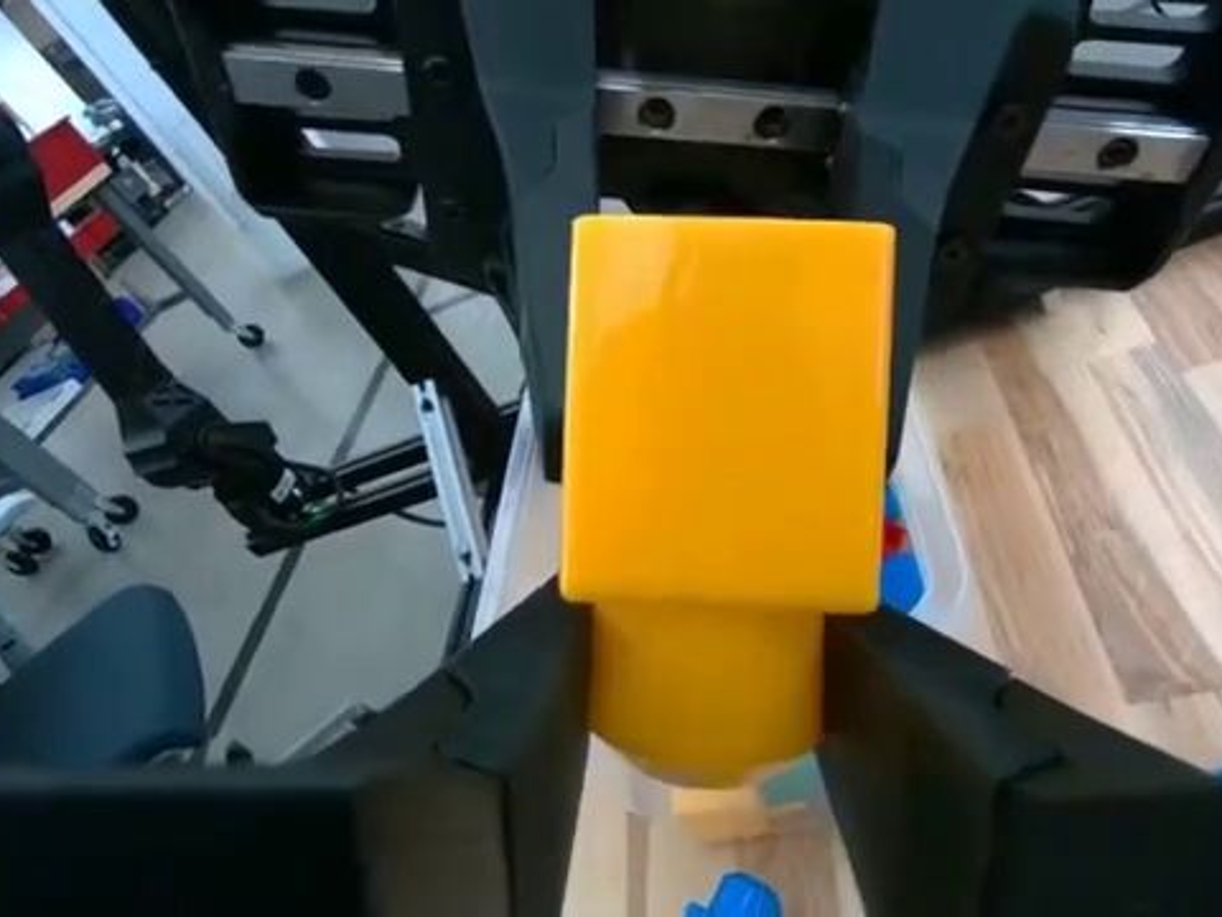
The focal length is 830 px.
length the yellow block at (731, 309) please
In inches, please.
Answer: 2.5
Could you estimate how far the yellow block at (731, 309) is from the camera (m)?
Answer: 0.084
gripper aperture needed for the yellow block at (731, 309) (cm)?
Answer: 3.3
